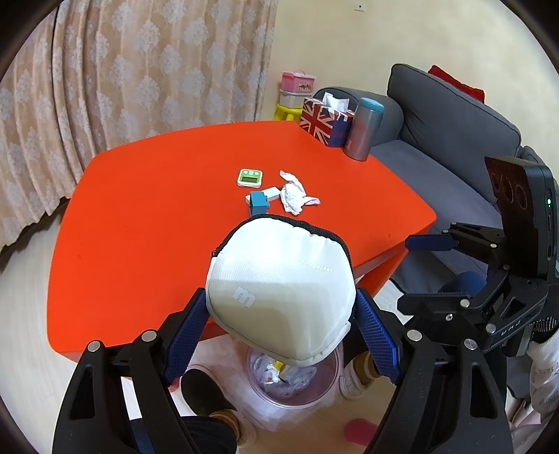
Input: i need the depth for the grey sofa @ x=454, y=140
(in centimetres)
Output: 69.7
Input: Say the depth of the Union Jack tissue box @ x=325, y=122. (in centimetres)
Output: 49.5
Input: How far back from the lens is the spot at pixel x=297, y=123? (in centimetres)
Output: 62.6
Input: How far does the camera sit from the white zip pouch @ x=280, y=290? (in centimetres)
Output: 11.0
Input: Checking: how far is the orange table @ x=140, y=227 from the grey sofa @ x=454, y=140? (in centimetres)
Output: 119.8
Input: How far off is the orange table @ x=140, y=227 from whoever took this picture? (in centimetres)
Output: 25.9
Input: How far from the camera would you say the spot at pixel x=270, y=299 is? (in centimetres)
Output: 10.7
